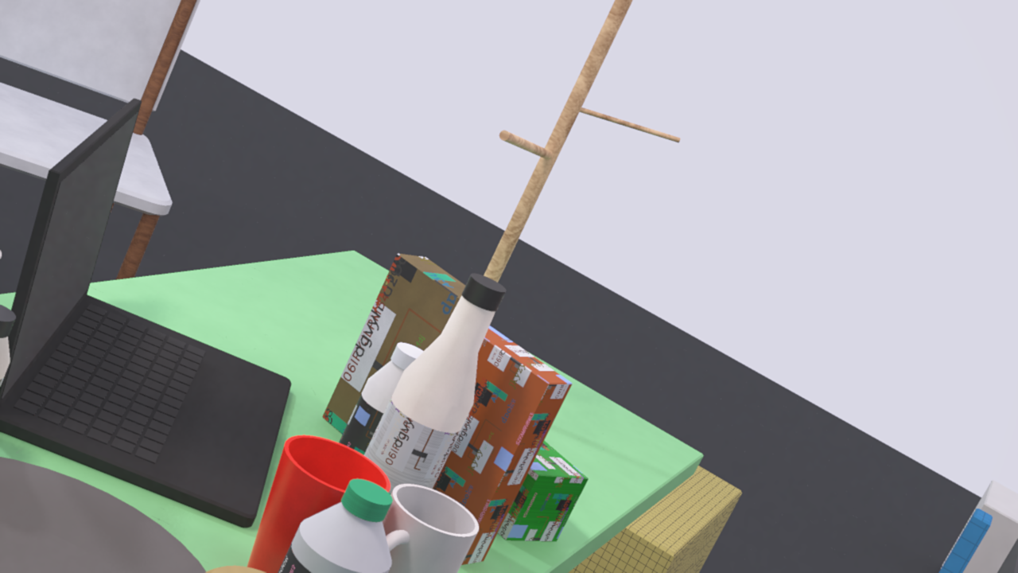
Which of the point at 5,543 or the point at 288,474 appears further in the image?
the point at 288,474

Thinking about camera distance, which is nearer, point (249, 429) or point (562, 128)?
point (249, 429)

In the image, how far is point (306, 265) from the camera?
1840mm

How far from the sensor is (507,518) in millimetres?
1346

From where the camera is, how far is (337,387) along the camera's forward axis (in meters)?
1.41

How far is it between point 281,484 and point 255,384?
34.6cm

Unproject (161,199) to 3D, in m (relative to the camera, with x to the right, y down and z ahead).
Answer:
(-0.596, -0.149, 2.635)

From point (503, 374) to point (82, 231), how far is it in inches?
14.27

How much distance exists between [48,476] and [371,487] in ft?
0.77

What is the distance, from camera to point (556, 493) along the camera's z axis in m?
1.36

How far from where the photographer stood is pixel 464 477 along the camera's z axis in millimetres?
1254

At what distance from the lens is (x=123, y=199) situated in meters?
2.60

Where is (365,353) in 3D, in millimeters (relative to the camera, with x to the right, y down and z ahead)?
(-130, 61, 1392)

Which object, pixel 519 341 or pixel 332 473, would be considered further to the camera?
pixel 519 341

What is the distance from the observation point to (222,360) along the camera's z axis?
4.608 feet

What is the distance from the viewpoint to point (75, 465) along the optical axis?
1123 mm

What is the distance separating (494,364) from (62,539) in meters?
0.38

